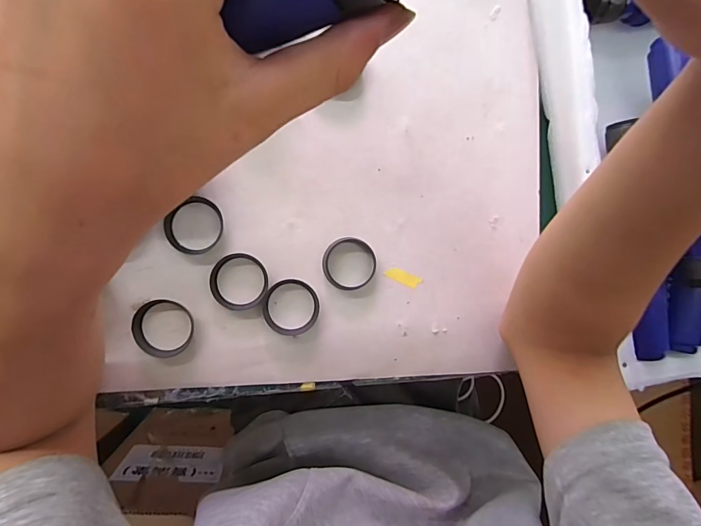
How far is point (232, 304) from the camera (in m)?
0.323
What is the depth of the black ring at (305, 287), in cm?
33.2
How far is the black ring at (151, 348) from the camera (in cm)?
32.0
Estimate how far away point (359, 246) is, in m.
0.336
